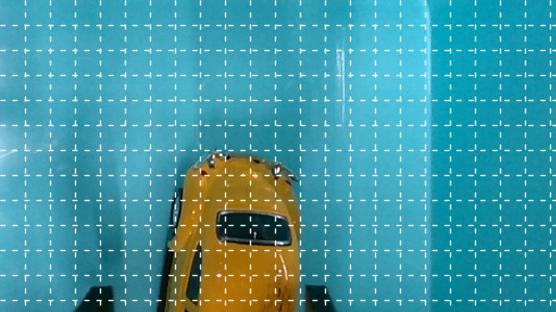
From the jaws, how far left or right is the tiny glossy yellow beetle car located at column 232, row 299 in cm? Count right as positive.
0.9

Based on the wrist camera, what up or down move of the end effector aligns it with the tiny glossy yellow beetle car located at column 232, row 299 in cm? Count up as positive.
1.2

